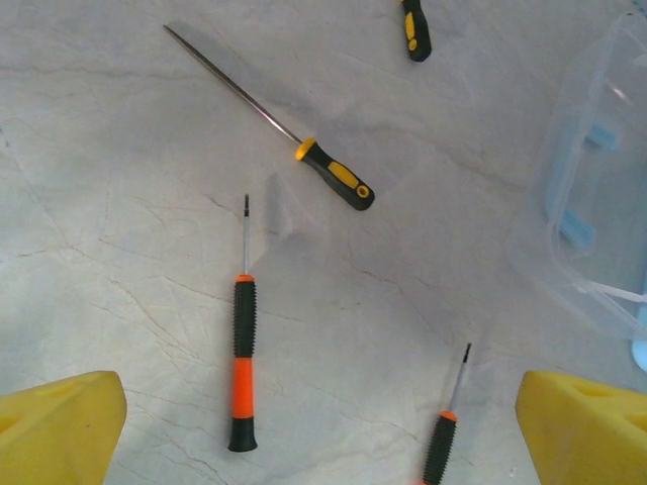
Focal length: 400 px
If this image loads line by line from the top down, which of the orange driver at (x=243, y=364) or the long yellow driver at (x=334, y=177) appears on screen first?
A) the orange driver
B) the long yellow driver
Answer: B
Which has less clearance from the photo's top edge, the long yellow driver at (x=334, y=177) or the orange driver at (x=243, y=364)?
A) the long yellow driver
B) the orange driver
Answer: A
